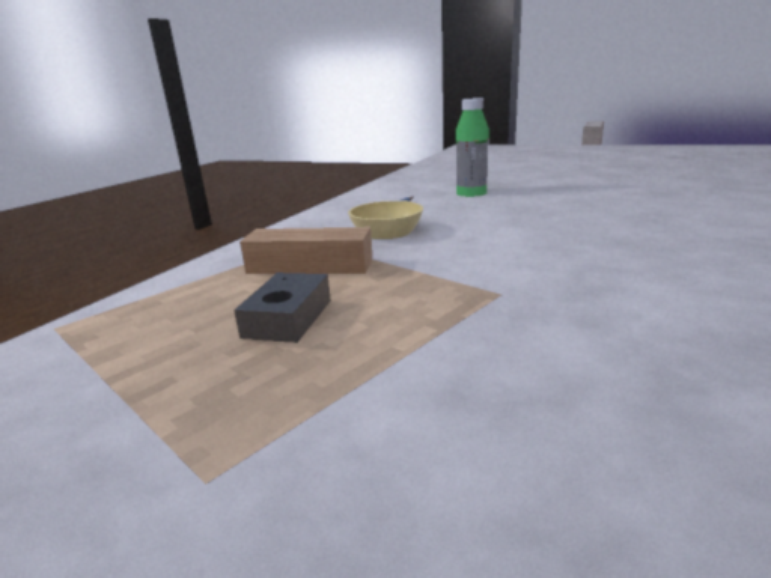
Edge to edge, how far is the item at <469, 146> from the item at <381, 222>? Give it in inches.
6.2 in.

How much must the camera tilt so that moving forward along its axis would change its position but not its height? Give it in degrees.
23 degrees.

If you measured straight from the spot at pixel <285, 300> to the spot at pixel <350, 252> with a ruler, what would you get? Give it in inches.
4.0 in.

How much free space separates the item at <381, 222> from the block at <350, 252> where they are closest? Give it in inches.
2.0 in.

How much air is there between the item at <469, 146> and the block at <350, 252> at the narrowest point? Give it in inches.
11.5 in.

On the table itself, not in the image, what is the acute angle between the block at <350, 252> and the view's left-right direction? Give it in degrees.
8 degrees.

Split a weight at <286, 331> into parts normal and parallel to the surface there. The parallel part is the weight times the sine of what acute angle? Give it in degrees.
90 degrees.

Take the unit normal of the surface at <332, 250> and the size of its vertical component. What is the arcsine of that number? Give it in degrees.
0 degrees.

